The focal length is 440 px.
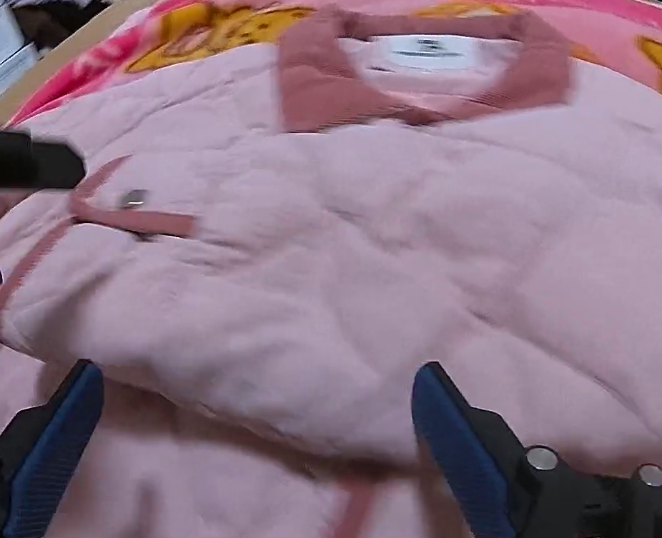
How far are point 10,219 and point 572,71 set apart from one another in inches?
16.16

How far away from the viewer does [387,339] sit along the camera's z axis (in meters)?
0.140

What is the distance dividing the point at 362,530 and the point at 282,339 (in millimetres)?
69

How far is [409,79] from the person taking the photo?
0.965ft

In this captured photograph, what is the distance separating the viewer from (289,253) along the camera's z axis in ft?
0.541

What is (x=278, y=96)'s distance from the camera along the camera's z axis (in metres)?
0.292

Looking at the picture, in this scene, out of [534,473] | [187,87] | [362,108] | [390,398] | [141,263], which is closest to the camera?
[534,473]

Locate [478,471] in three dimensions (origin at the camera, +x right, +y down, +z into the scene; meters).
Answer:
(0.031, 0.041, 0.079)

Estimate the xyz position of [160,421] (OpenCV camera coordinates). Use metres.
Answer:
(-0.064, 0.060, 0.153)

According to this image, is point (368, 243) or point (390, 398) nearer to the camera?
point (390, 398)

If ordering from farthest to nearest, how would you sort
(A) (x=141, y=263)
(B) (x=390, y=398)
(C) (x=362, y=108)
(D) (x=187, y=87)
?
(D) (x=187, y=87) > (C) (x=362, y=108) > (A) (x=141, y=263) > (B) (x=390, y=398)

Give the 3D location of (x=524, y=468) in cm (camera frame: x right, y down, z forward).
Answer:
(3.9, 3.8, 7.3)

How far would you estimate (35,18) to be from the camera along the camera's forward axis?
3.661 ft

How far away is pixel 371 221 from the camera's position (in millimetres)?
169

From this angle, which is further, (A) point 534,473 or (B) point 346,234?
(B) point 346,234

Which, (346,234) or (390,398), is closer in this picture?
(390,398)

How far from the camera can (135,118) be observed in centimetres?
29.9

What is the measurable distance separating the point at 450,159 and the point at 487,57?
0.180m

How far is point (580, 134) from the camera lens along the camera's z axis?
0.219m

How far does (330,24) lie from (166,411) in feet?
1.013

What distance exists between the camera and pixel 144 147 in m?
0.277

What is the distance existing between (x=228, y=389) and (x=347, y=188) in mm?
94

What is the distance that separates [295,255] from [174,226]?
0.172 feet
